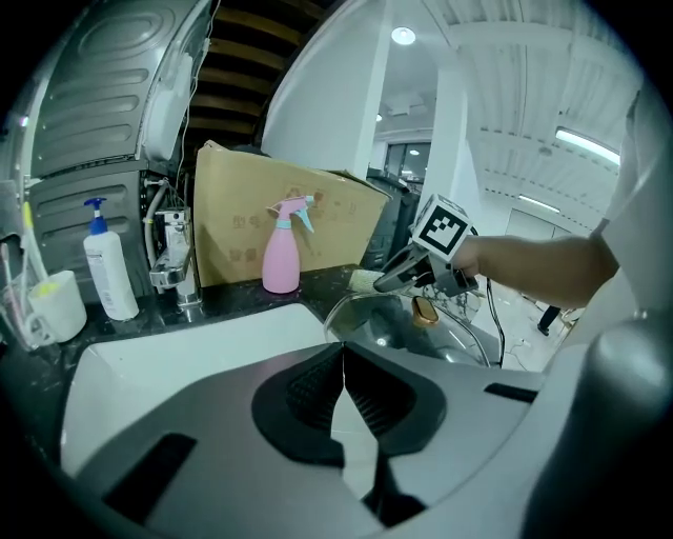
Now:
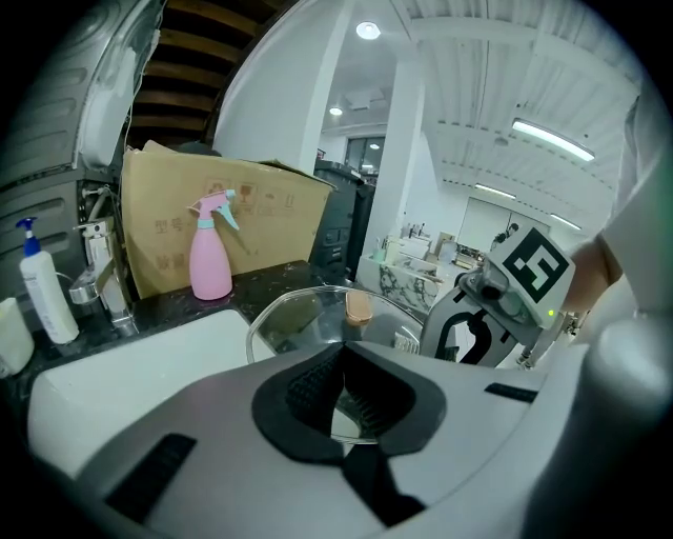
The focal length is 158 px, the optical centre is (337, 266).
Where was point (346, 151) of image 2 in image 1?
[386, 156]
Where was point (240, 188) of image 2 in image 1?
[314, 195]
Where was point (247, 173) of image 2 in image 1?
[321, 181]
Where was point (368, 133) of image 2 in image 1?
[408, 139]
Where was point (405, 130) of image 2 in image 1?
[450, 139]
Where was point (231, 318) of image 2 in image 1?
[299, 312]
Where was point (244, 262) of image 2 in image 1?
[308, 262]
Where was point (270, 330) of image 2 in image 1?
[341, 325]
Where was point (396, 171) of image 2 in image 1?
[442, 180]
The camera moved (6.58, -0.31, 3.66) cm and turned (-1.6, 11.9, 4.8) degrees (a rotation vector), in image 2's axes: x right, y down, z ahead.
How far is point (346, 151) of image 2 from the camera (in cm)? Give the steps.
In image 1: (386, 156)
Lens distortion: too large to triangulate
Estimated depth ~ 533.1 cm
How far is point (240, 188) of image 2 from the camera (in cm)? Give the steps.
In image 1: (314, 195)
Lens distortion: too large to triangulate
Estimated depth ~ 28.6 cm
